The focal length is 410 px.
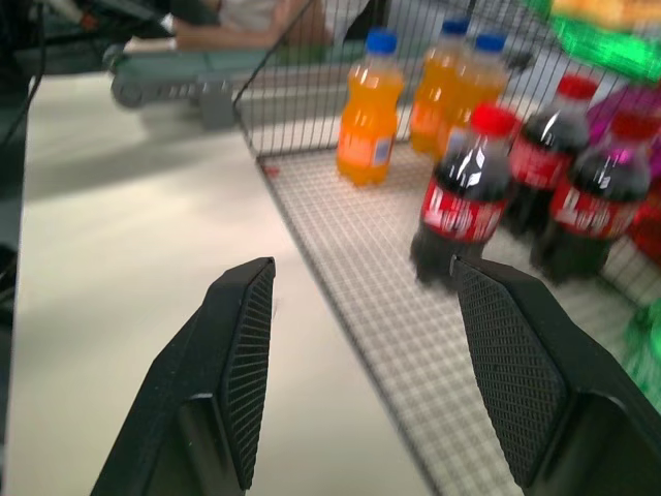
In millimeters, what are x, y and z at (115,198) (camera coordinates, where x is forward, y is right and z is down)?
(417, -219, -50)

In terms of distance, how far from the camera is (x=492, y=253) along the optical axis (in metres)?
0.395

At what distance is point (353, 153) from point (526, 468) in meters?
0.401

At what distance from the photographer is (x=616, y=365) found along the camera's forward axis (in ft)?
0.199

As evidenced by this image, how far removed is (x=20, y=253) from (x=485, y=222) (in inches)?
15.45

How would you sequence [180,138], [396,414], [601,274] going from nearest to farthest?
[396,414] → [601,274] → [180,138]

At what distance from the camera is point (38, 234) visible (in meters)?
0.370

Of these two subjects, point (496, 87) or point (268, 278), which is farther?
point (496, 87)

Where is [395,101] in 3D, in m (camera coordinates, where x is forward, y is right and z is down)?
(0.415, 0.069, -0.149)

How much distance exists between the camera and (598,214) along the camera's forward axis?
322 mm

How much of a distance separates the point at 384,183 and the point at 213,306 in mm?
424

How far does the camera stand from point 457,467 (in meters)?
0.242

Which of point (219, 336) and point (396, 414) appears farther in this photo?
point (396, 414)

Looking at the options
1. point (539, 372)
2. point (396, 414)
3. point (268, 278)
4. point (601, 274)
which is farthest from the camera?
point (601, 274)

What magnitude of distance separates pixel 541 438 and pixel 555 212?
0.327 m

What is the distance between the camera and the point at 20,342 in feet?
0.930

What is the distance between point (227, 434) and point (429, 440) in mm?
226

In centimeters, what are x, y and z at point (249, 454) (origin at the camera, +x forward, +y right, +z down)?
(7.1, -1.4, 3.6)

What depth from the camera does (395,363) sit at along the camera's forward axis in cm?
29.4

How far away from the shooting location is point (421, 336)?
1.032 feet

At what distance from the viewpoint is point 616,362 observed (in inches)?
2.40

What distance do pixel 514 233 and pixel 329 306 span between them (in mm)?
217

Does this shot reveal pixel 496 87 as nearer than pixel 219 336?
No
